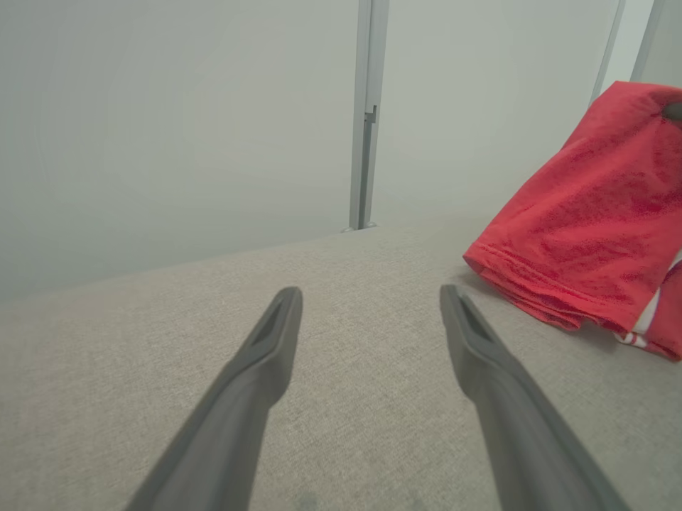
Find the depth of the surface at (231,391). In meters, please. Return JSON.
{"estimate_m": 0.067}
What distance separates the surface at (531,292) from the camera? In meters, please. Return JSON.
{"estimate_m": 0.276}
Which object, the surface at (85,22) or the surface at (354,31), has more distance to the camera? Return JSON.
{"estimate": "surface at (354,31)"}
